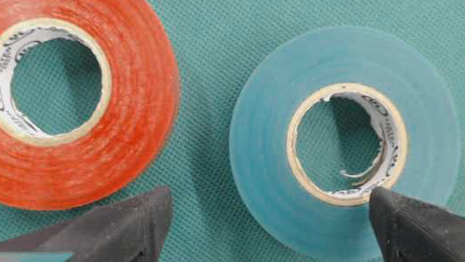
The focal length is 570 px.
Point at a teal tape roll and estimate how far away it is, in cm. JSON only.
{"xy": [365, 66], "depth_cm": 17.0}
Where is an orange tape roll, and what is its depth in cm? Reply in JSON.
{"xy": [34, 169], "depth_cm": 16.3}
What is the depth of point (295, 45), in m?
0.168
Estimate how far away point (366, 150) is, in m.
0.188
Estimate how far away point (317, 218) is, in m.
0.170
